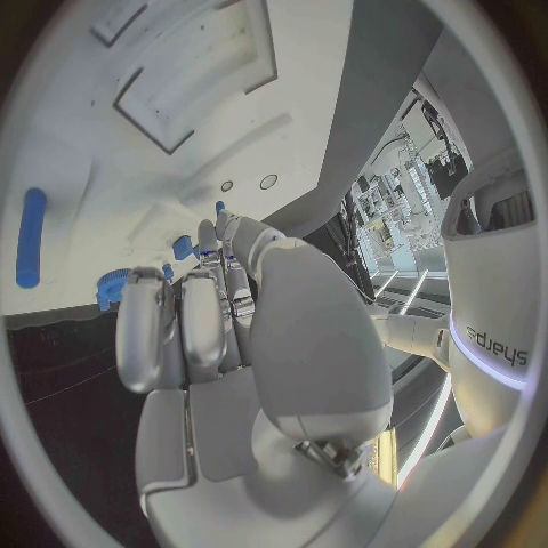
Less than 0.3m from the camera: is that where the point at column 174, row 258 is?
Yes
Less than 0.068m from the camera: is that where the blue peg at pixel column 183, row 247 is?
No
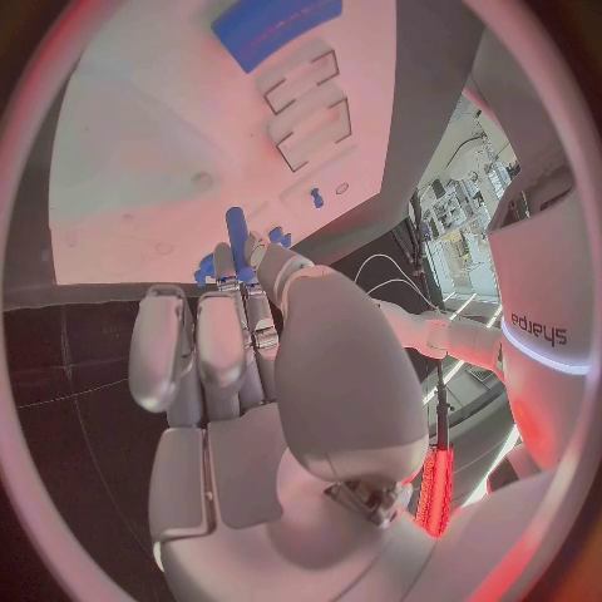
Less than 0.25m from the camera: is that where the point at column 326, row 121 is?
Yes
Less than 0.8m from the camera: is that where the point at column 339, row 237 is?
Yes
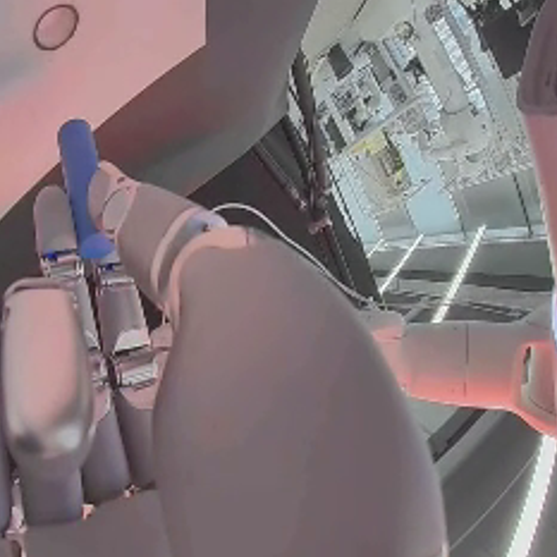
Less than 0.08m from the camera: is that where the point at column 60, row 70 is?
No
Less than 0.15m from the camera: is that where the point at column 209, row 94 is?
No
